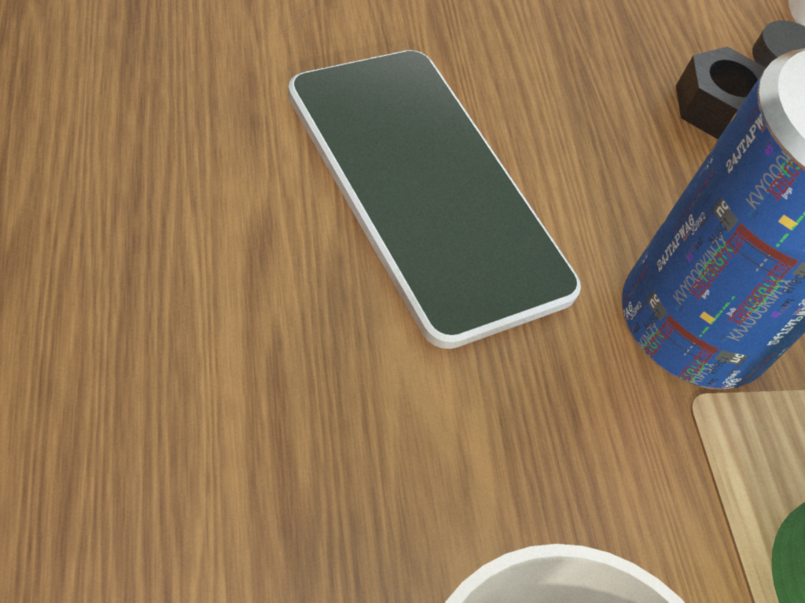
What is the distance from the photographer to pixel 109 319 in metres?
0.343

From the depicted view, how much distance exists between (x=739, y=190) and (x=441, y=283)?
0.382 ft

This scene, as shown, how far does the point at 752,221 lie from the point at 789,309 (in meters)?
0.040

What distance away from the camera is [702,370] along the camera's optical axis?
36.2 centimetres

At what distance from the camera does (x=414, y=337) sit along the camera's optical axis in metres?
0.363

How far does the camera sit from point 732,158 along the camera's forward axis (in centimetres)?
30.6

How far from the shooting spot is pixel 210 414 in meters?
0.331

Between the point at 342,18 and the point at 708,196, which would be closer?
the point at 708,196

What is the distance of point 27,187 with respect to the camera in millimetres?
368

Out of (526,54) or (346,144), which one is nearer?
(346,144)

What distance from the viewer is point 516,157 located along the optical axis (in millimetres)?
426

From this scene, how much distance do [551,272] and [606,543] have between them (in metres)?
0.109

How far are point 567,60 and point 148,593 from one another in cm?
31.4

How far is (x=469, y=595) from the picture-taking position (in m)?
0.237

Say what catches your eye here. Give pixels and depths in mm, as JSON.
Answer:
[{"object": "phone", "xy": [432, 198], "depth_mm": 392}]

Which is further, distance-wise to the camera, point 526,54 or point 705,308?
point 526,54

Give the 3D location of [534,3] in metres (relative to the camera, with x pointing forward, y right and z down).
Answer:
(0.488, 0.067, -0.152)

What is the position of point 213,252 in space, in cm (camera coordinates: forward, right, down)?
(36.8, -7.3, -1.9)
